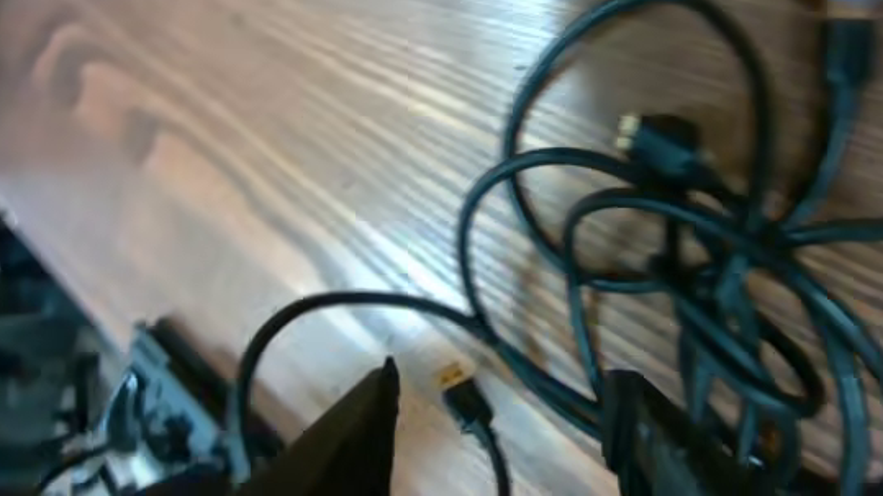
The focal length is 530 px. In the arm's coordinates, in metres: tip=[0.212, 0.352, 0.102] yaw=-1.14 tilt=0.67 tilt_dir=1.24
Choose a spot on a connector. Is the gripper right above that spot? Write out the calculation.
Connector: at (467, 405)
Spot straight below the gripper: (662, 300)
Error right in the image ≈ -0.080 m
Error up in the image ≈ -0.052 m
Image right, in the arm's axes = (cos(yaw), sin(yaw)) = (cos(-1.14), sin(-1.14)) = (0.418, -0.909)
Image up, in the arm's axes = (-sin(yaw), cos(yaw)) = (0.909, 0.418)
Move = error right × image right + error up × image up = -0.080 × (0.418, -0.909) + (-0.052) × (0.909, 0.418) = (-0.081, 0.051) m
New position = tip + move = (0.212, 0.352) + (-0.081, 0.051) = (0.131, 0.403) m
Distance to move = √((-0.081)² + 0.051²) = 0.096 m
Lined up (within 0.02 m)? 0.096 ≥ 0.02, so no
